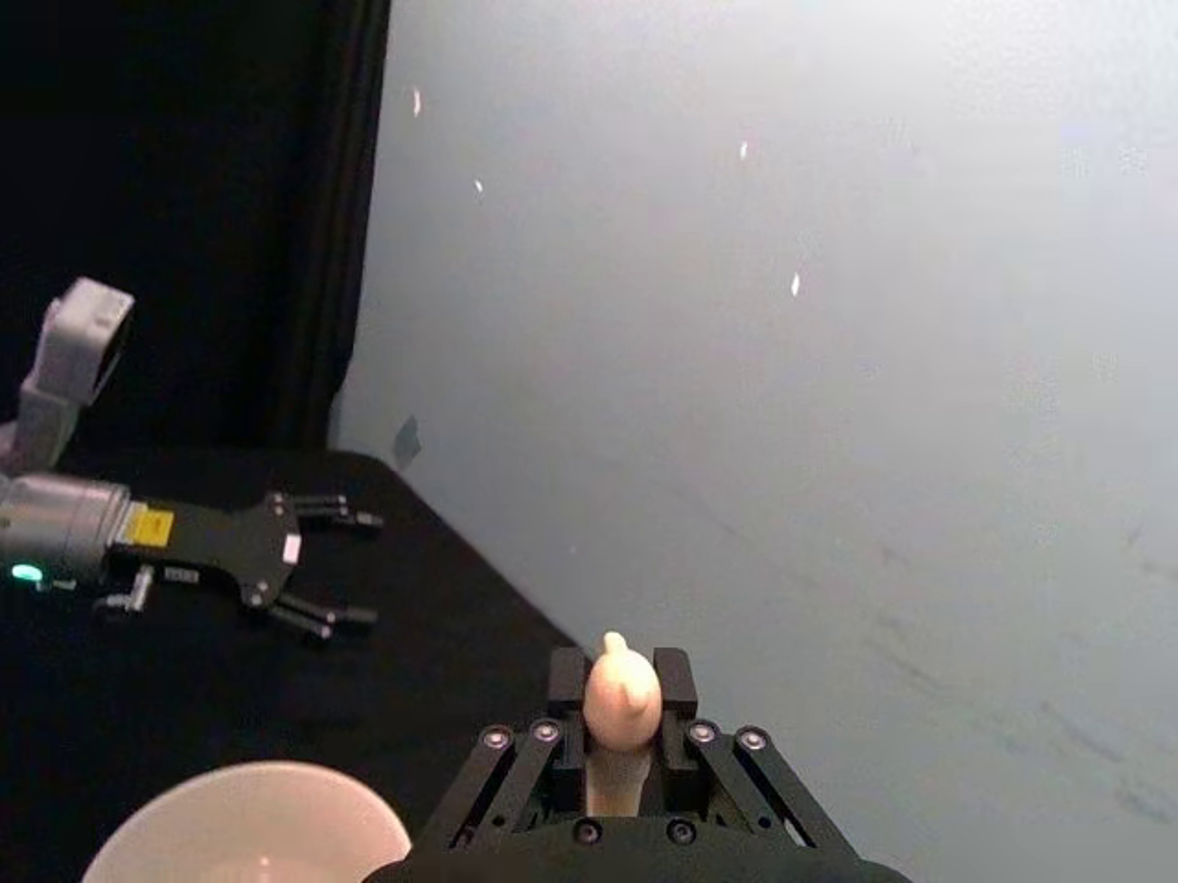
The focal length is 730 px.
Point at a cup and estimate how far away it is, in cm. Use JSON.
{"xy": [242, 810], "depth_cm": 35.0}
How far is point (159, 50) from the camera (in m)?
0.812
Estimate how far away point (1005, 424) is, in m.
0.399
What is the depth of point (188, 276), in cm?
91.2
